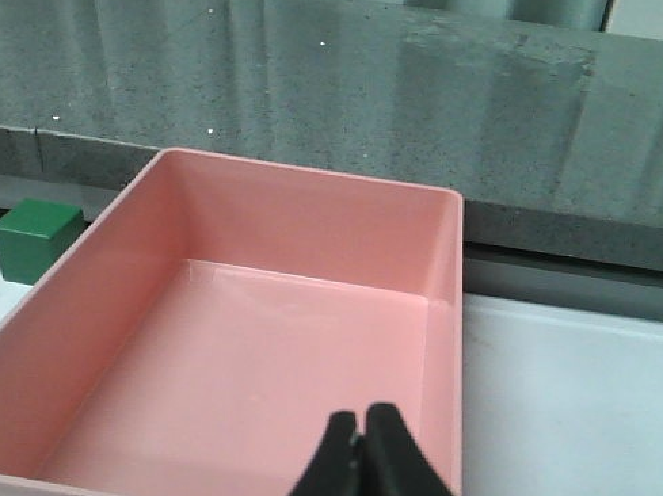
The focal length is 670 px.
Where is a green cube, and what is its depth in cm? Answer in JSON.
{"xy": [30, 237], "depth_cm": 51.0}
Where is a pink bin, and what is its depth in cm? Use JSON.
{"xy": [136, 420], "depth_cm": 42.7}
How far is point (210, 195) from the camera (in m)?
0.543
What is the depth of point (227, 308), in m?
0.530
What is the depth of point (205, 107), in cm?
62.8
